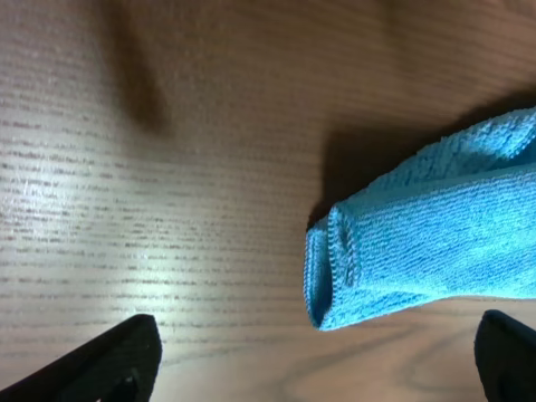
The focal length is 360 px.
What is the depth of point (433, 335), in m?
0.243
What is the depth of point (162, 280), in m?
0.155
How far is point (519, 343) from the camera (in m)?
0.073
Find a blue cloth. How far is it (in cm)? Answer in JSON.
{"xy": [517, 212], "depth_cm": 15.6}
